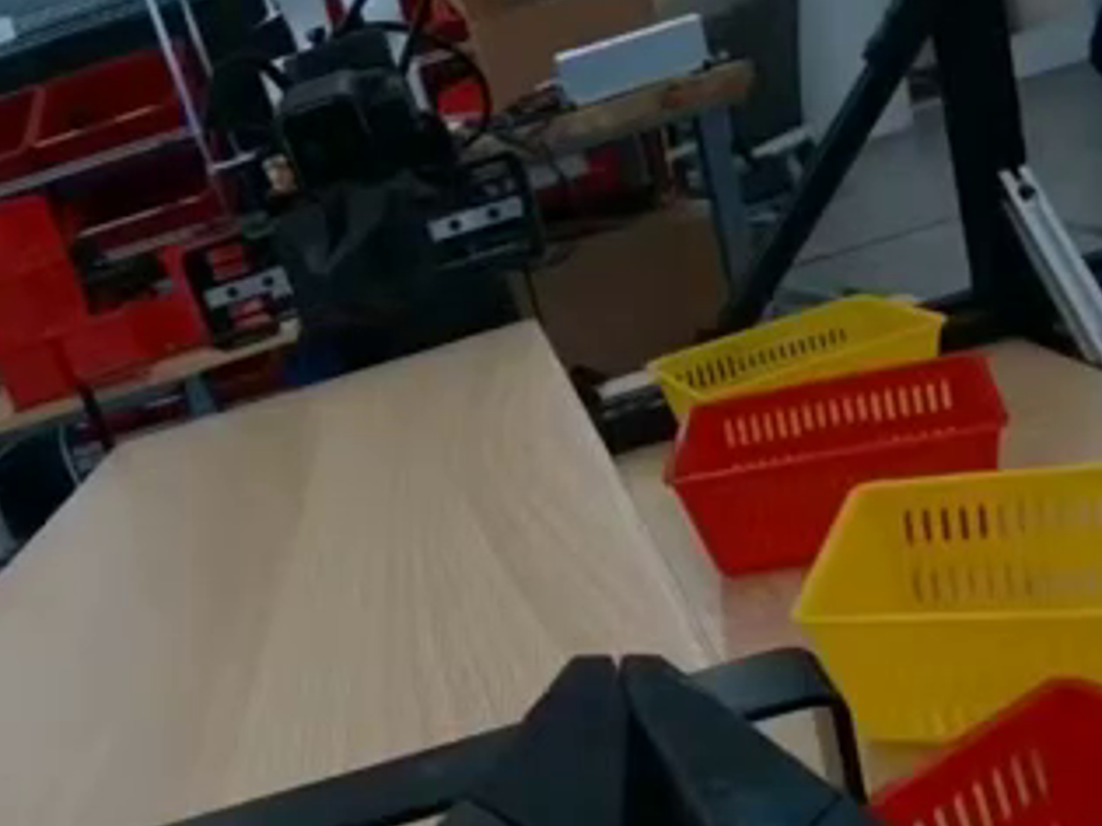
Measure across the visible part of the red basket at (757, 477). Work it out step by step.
True span ≈ 14.6 cm
Edge pixels: (681, 499), (1000, 435)
Span in the image = √((1000 − 681)² + (499 − 435)²) = 325 px
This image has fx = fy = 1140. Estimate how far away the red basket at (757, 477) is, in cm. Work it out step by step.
Depth = focal length × true span ÷ span in the image = 1140 × 14.6 ÷ 325 = 51.2 cm
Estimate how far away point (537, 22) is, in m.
2.654
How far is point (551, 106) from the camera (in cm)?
240.8
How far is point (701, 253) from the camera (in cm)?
256.9
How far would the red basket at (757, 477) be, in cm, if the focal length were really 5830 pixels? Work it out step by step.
Depth = focal length × true span ÷ span in the image = 5830 × 14.6 ÷ 325 = 261.9 cm
